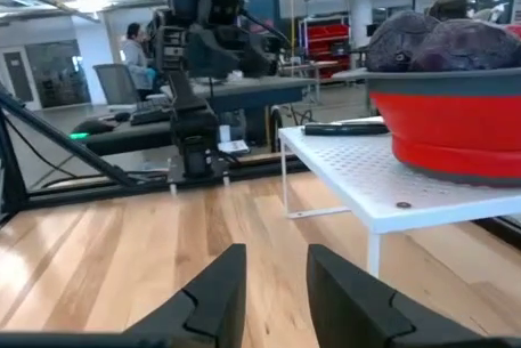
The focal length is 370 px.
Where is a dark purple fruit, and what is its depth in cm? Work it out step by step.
Position in the image: (467, 45)
Edge pixels: (469, 19), (469, 70)
Span in pixels = 70 - 19 = 51 px
Actual span ≈ 3.1 cm
Depth = focal length * actual span / span in pixels = 370 * 3.1 / 51 = 22.5 cm
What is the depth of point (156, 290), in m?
0.424
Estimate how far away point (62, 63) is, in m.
4.240
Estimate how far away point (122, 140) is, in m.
1.070
